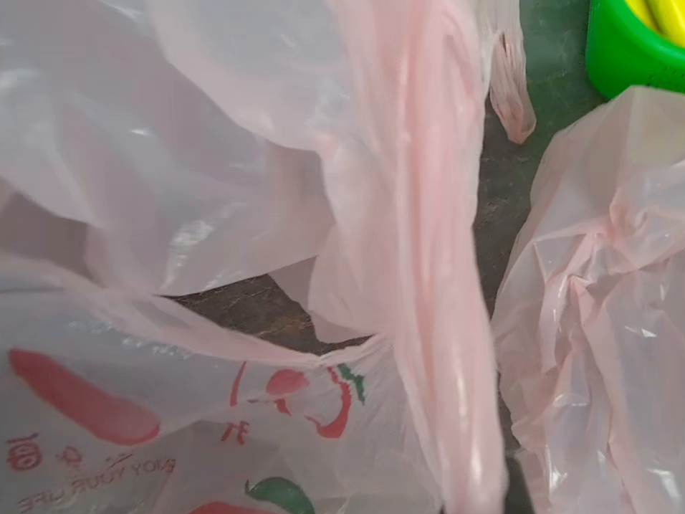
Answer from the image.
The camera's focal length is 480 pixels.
From the camera's point of view, is the surface at (634, 416) more than 41 centimetres away?
A. Yes
B. No
-> B. No
Depth estimate for the surface at (630, 193), please.
A. 17 centimetres
B. 11 centimetres
C. 25 centimetres
-> A. 17 centimetres
If I'm looking through this camera, how far away is the surface at (53, 498)?
A. 29 centimetres
B. 58 centimetres
C. 14 centimetres
D. 7 centimetres
-> A. 29 centimetres
Please report the distance between the lens and the surface at (469, 267).
A. 5 centimetres
B. 3 centimetres
C. 8 centimetres
-> C. 8 centimetres
Which of the surface at (145, 473) and the surface at (654, 163) is at the front, depth-wise?
A. the surface at (654, 163)
B. the surface at (145, 473)
-> A. the surface at (654, 163)
Please report the distance between the lens and the surface at (256, 449).
A. 29 centimetres
B. 21 centimetres
-> A. 29 centimetres
The surface at (145, 473) is how far from the surface at (53, 498)?
A. 7 centimetres
B. 4 centimetres
C. 14 centimetres
-> B. 4 centimetres
